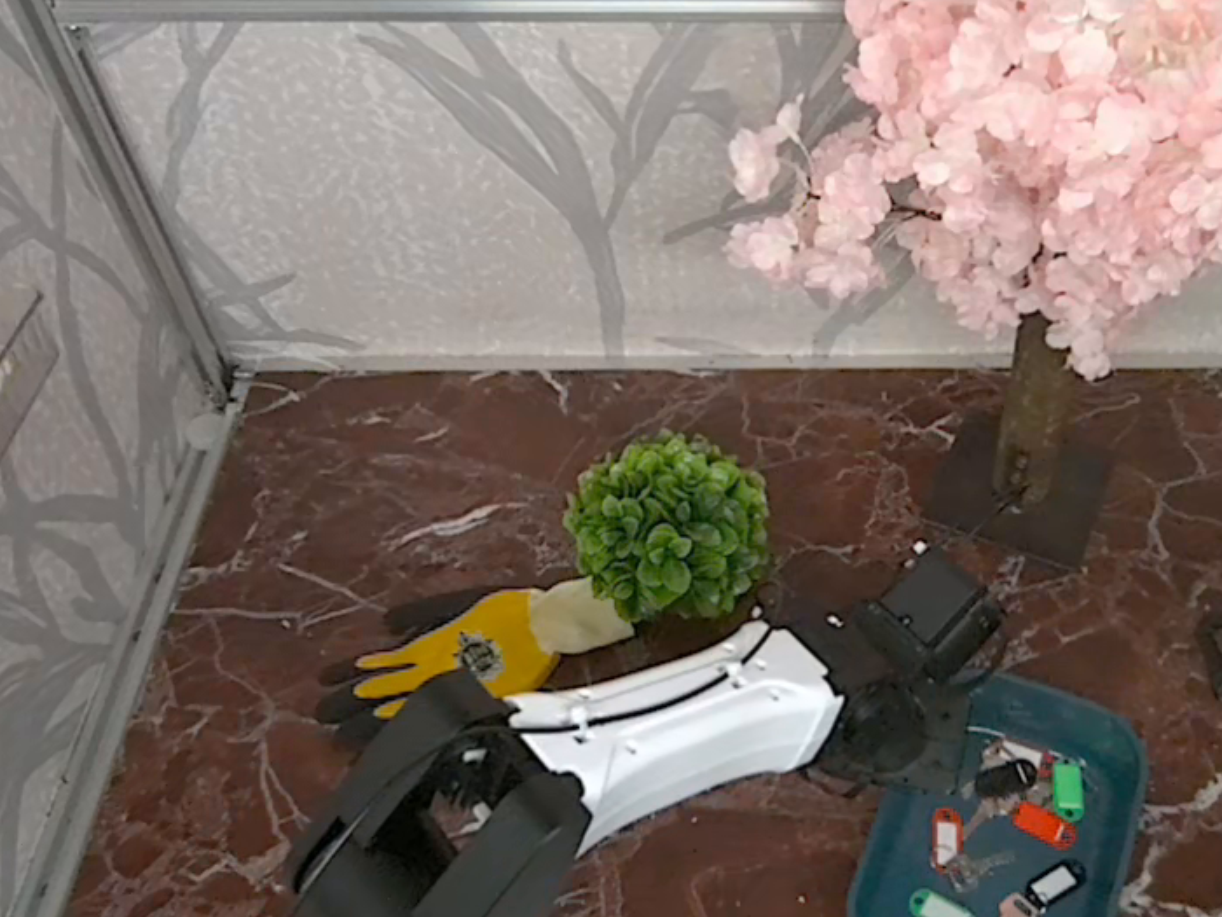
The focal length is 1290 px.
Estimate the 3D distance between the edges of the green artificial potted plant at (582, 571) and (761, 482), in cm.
15.0
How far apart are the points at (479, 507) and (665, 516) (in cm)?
26.5
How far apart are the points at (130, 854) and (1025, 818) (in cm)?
65.0
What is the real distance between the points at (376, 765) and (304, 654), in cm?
54.9
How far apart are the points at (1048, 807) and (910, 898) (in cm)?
12.3
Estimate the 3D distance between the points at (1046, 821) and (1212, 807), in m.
0.13
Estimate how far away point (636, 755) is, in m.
0.54
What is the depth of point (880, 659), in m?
0.67
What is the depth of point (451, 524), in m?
1.11
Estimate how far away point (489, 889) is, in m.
0.49
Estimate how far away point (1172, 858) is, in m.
0.92
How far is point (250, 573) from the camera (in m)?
1.08
